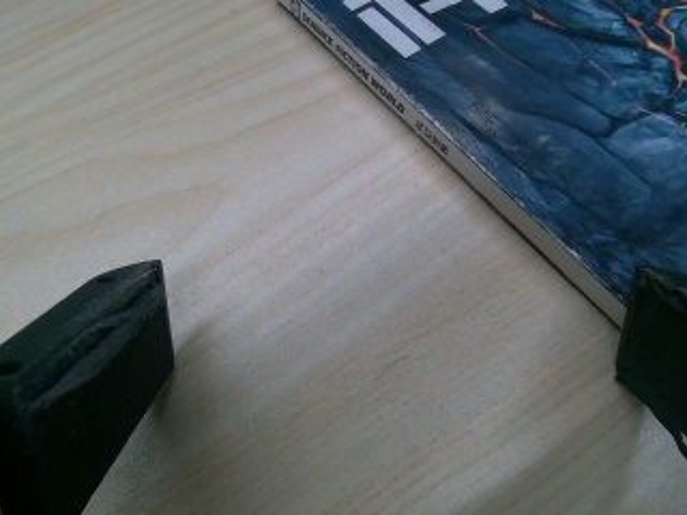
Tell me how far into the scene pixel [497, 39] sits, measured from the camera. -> 4.8 inches
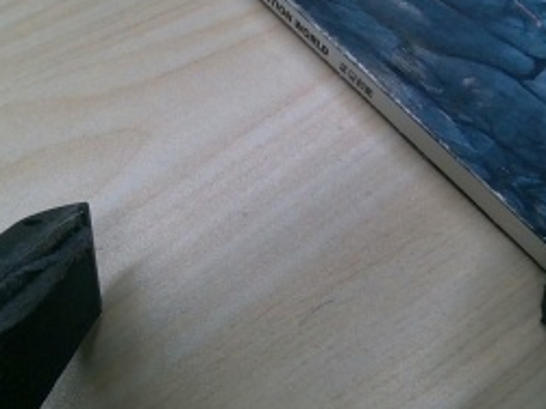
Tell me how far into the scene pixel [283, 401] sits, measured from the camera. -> 3.4 inches
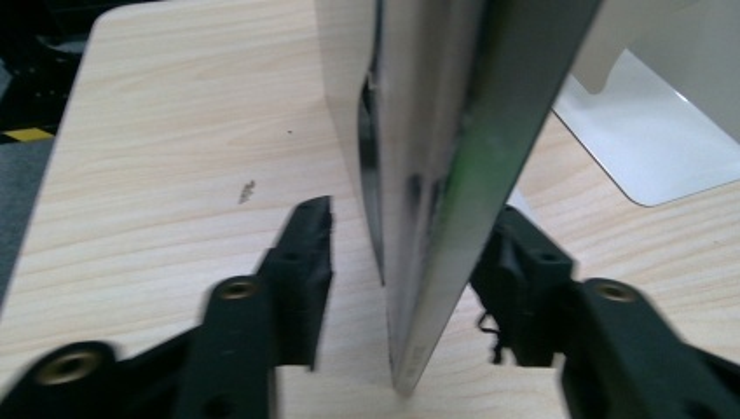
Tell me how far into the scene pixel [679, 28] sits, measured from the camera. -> 9.2 inches
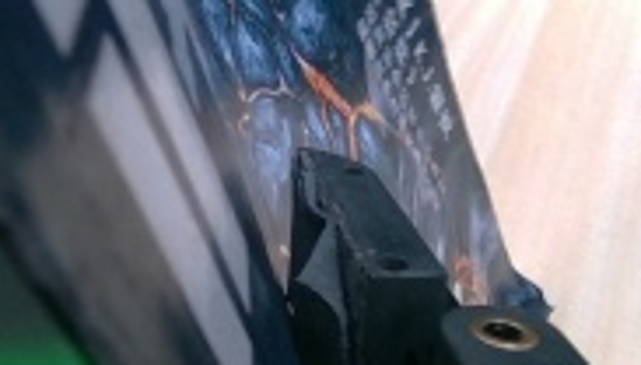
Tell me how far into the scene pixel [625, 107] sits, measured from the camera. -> 14.6 inches
